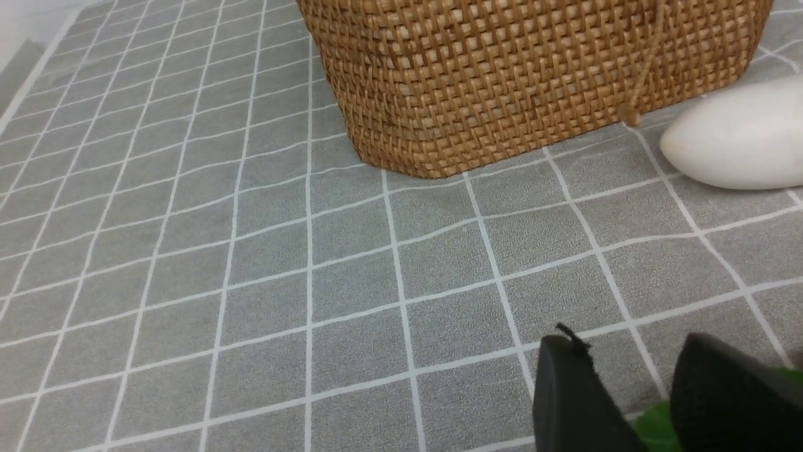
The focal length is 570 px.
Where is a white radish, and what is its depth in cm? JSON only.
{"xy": [739, 140], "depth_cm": 26.7}
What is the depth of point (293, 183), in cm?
37.4
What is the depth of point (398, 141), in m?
0.328
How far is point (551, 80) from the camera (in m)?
0.306
